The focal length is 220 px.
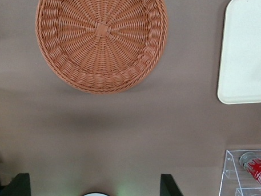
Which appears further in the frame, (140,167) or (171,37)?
(140,167)

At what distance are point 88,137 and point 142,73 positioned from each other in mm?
249

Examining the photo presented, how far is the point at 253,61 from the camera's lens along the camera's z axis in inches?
23.25

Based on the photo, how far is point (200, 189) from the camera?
2.322ft

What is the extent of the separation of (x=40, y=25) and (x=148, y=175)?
1.685 ft

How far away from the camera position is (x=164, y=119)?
0.625m

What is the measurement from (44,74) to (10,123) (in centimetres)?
17.9

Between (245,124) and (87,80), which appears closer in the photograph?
(87,80)

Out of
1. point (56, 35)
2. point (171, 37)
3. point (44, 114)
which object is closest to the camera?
point (56, 35)

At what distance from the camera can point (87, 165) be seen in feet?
2.152

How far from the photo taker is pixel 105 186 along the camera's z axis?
2.242 feet

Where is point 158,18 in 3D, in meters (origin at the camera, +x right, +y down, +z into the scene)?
(0.060, -0.174, 0.497)

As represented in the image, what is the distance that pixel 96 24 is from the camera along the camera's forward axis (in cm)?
52.3

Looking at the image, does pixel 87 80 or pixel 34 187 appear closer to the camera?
pixel 87 80

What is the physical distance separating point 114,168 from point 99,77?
287 millimetres

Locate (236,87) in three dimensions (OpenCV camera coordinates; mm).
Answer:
(280, -28, 609)

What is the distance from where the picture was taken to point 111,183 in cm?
68.1

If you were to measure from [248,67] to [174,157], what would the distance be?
0.314m

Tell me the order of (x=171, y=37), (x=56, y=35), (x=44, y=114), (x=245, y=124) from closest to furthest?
(x=56, y=35)
(x=171, y=37)
(x=44, y=114)
(x=245, y=124)

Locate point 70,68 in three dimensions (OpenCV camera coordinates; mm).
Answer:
(-149, -72, 538)

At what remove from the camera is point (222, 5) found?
54.5 centimetres

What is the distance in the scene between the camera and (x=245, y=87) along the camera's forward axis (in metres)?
0.611

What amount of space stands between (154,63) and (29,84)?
0.328 meters
